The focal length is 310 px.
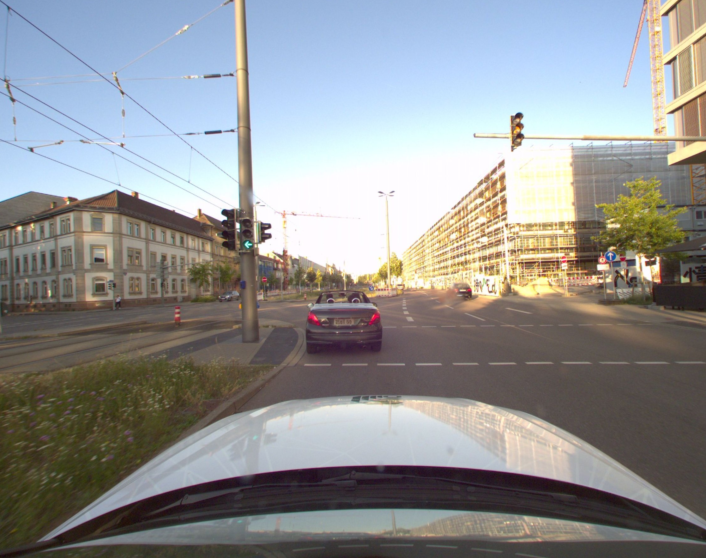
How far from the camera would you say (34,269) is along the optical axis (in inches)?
1760

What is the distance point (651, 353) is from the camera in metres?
6.04

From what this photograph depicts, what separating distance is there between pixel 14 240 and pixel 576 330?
67498 millimetres

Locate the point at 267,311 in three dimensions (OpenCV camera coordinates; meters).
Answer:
(-5.59, 2.14, 20.77)

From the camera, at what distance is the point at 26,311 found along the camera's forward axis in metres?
45.5

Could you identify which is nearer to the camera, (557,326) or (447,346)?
(447,346)

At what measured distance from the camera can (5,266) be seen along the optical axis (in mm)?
48375

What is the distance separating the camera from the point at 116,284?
40113 mm

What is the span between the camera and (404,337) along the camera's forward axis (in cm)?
858

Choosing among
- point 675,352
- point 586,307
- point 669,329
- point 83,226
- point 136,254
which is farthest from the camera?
point 136,254

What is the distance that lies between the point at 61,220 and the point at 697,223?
74907 mm

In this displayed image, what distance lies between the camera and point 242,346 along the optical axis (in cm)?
784

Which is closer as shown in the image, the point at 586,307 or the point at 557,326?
the point at 557,326

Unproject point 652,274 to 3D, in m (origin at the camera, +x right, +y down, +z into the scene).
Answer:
(24.17, -0.38, 23.05)

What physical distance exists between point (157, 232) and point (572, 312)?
53053 mm

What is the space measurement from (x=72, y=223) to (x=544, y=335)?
50260 millimetres

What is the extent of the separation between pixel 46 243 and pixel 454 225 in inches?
2969

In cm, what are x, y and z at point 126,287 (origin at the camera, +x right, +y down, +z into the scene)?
(-2896, 106, 4158)

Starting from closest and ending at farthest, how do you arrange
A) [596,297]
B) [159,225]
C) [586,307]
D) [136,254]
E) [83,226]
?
[586,307] < [596,297] < [83,226] < [136,254] < [159,225]

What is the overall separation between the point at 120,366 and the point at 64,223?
4771 cm

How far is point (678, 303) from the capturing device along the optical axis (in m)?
12.4

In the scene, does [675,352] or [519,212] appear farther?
[519,212]

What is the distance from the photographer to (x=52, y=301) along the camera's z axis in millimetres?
41966
